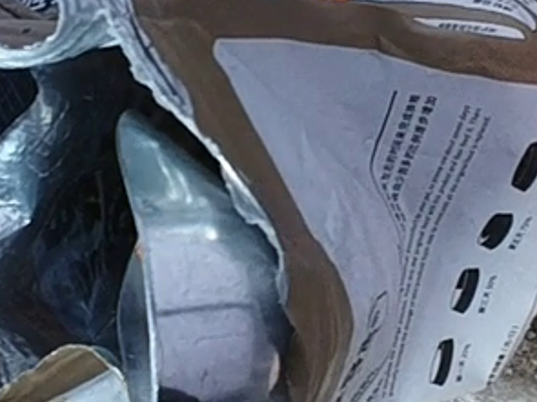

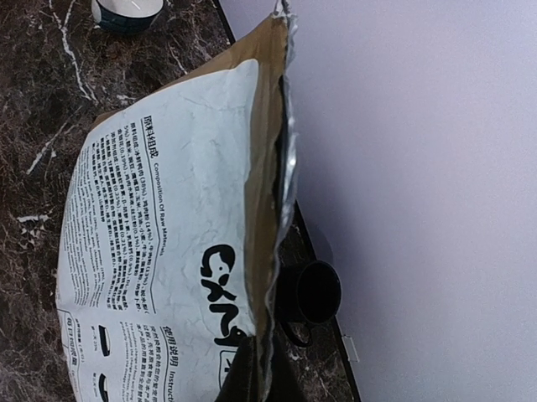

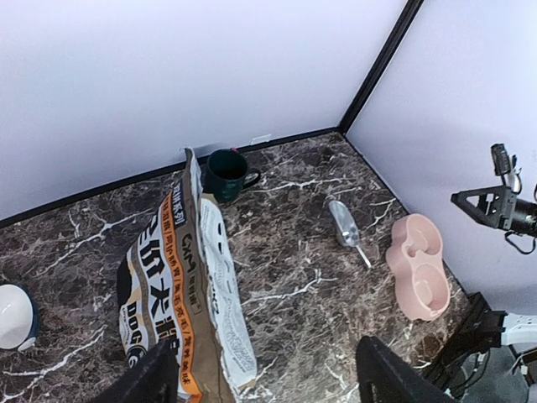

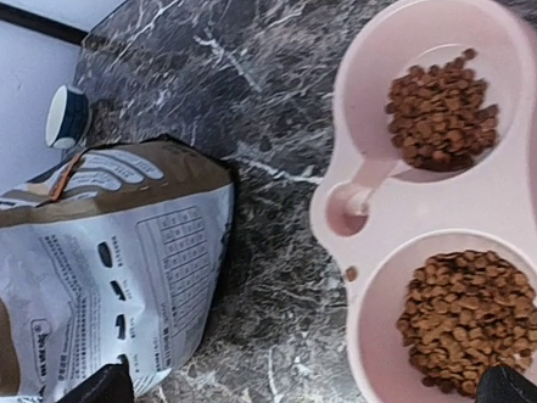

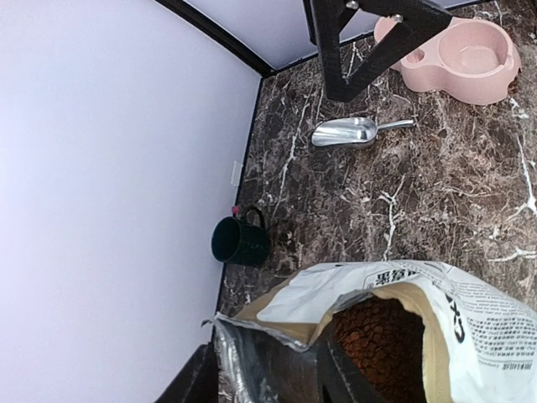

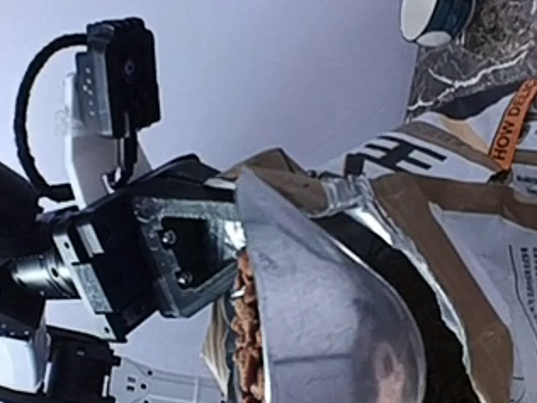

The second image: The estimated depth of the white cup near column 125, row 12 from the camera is 32.2 centimeters.
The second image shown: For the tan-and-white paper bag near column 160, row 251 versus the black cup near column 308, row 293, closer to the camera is the tan-and-white paper bag.
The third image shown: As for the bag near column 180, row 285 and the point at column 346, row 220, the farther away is the point at column 346, row 220.
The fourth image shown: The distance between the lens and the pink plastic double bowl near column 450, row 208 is 21.6 centimeters.
